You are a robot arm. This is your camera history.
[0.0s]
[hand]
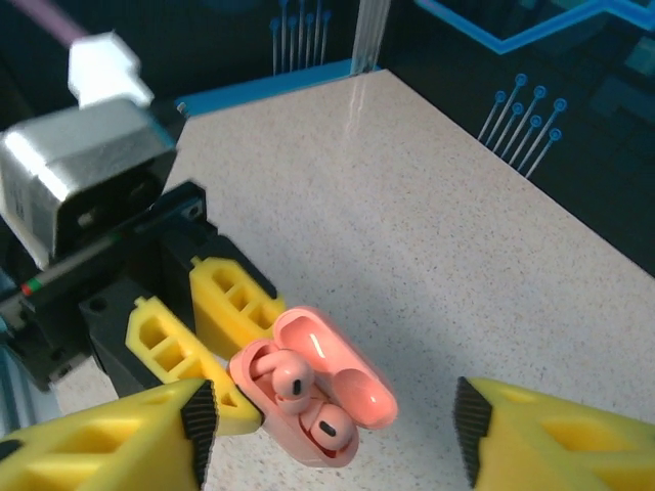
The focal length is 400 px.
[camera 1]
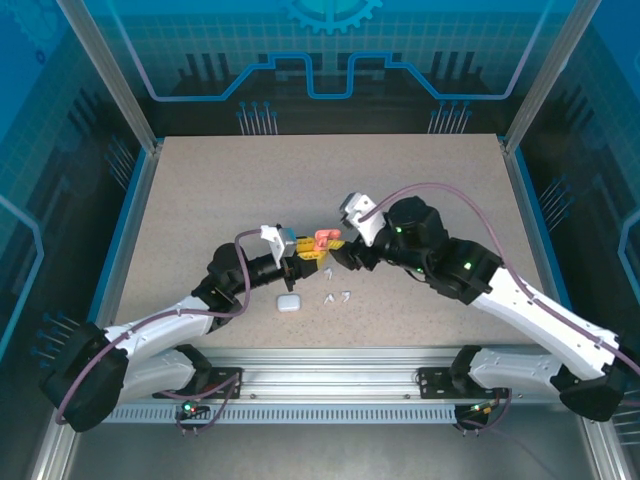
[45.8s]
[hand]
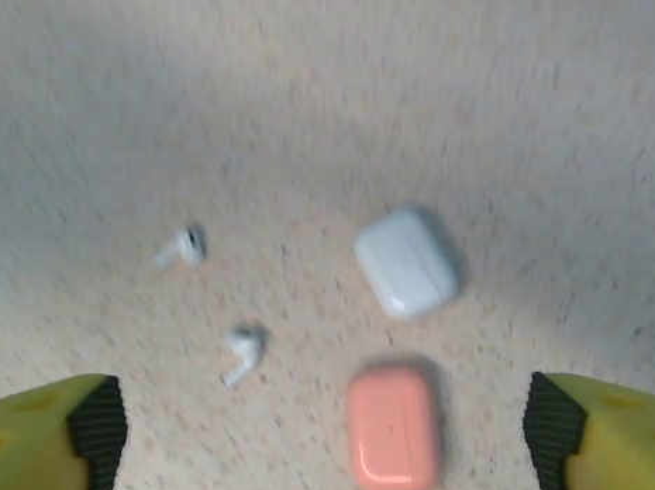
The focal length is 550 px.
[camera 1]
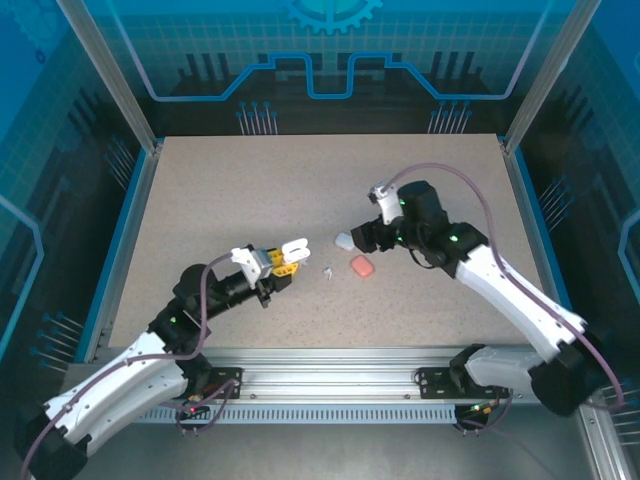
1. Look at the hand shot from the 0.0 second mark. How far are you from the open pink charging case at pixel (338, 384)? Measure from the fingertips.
2.5 inches
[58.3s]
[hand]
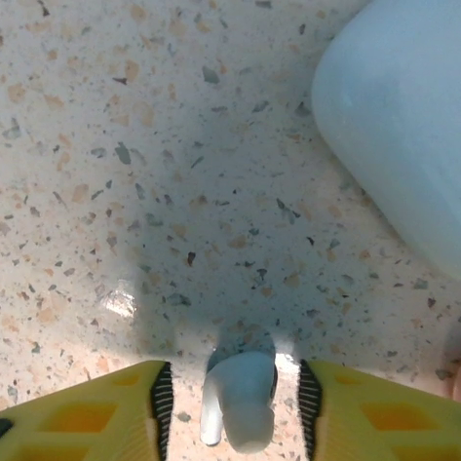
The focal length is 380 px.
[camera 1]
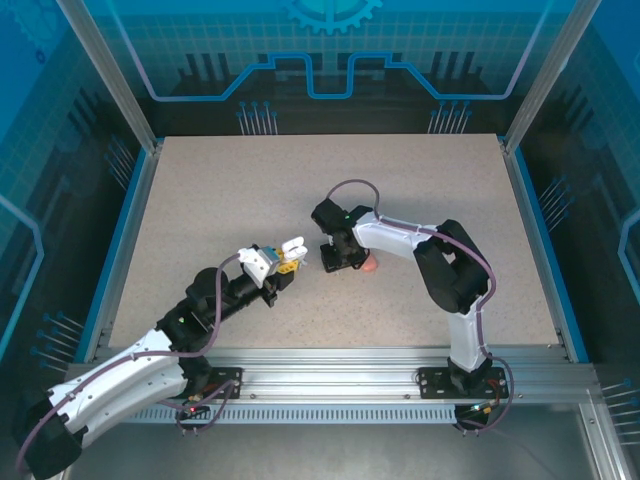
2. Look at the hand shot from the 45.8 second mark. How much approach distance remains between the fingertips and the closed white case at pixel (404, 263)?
7.1 inches
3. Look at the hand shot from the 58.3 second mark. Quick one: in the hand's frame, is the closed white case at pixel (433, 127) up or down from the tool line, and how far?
Up by 2.4 inches
